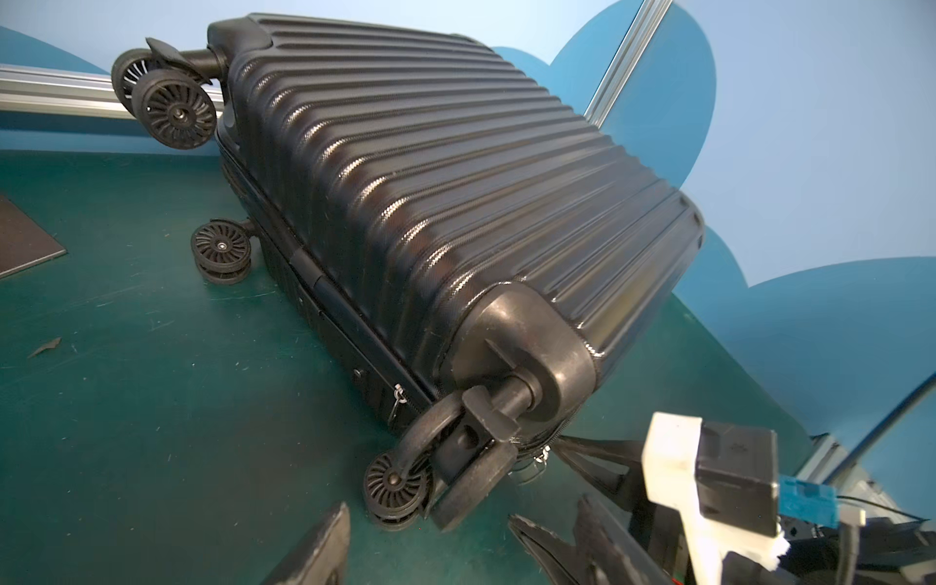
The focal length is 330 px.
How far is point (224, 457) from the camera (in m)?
0.263
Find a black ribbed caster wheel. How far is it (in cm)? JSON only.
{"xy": [173, 108], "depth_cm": 22.3}
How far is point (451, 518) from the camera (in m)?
0.138
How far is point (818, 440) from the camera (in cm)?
50.6
